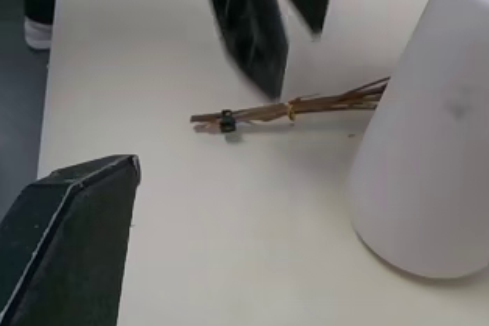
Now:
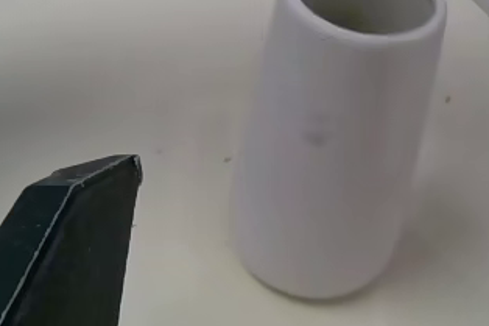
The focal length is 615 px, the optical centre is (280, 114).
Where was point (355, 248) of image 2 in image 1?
[474, 233]
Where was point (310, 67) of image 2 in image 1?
[467, 39]
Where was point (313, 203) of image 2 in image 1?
[443, 177]
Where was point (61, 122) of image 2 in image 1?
[205, 76]
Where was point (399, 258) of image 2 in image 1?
out of view
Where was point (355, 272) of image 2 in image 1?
[469, 259]
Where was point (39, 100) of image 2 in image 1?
[188, 54]
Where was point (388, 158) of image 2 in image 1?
out of view
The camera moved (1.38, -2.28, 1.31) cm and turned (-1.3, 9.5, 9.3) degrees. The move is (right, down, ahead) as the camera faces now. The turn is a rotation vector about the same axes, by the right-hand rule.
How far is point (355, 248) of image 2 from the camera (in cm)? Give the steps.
In image 1: (474, 233)
Lens distortion: small
With the camera's turn undone = (474, 233) rotated by (1.3, -9.5, -9.3) degrees = (381, 191)
Disparity in y = 191 - 248 = -57 px
Pixels from centre = 191 - 114 = 77 px
Depth = (focal length * move down - pixels from centre * move ahead) / disparity = (615 * (-2.28) - 77 * 1.31) / (-57) = (-1402.2 - 100.87) / (-57) = -1503.07 / (-57) = 26.4 cm
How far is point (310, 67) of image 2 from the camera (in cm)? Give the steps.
In image 1: (467, 39)
Lens distortion: small
With the camera's turn undone = (467, 39) rotated by (1.3, -9.5, -9.3) degrees = (346, 7)
Disparity in y = 7 - 67 = -60 px
Pixels from centre = 7 - 114 = -107 px
Depth = (focal length * move down - pixels from centre * move ahead) / disparity = (615 * (-2.28) - (-107) * 1.31) / (-60) = (-1402.2 - (-140.17)) / (-60) = -1262.03 / (-60) = 21.0 cm
